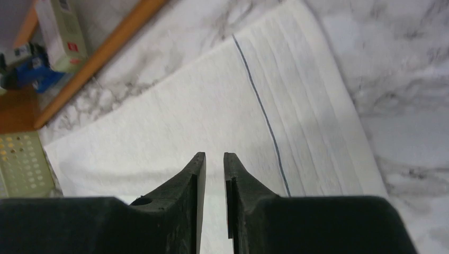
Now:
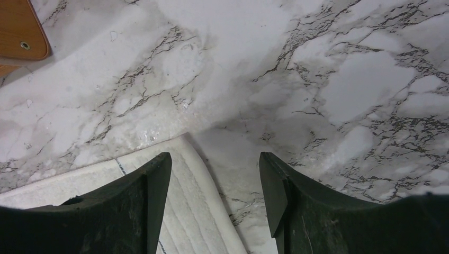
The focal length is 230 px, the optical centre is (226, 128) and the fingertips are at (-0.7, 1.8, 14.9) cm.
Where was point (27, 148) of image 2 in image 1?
[165, 69]
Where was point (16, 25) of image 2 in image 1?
out of view
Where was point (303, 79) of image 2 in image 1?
out of view
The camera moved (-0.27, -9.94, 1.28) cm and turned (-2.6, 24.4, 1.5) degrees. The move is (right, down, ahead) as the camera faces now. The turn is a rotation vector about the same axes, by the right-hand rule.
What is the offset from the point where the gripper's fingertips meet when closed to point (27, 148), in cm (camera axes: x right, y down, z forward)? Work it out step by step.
Match in image 1: (165, 69)
Lens distortion: small
Without the rotation = (165, 69) rotated by (2.6, -24.4, -1.5) degrees = (34, 45)
Parallax in y = 45 - 148 = -103 px
Pixels from centre = 45 - 128 = -83 px
Depth = (focal length * move down - pixels from centre * move ahead) / parallax = (230 * (-9.94) - (-83) * 1.28) / (-103) = (-2286.2 - (-106.24)) / (-103) = -2179.96 / (-103) = 21.2 cm
Right of the camera: about -18.6 cm
Down from the camera: about 1.9 cm
Offset = (right, down, depth) - fingertips = (-18.6, 1.9, 21.2) - (-0.7, 1.8, 14.9) = (-17.9, 0.1, 6.3) cm
If I closed now, would that point be between the fingertips? no
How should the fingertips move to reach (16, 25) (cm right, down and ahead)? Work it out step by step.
Match in image 1: out of view, so can't triangulate
Depth by eye: about 16.4 cm
Right of the camera = (x - centre x) * depth / focal length = (16 - 226) * 16.4 / 230 = -15.0 cm
Down from the camera = (y - centre y) * depth / focal length = (25 - 128) * 16.4 / 230 = -7.3 cm
Offset = (right, down, depth) - fingertips = (-15.0, -7.3, 16.4) - (-0.7, 1.8, 14.9) = (-14.3, -9.1, 1.5) cm
If I closed now, would that point be between the fingertips? no
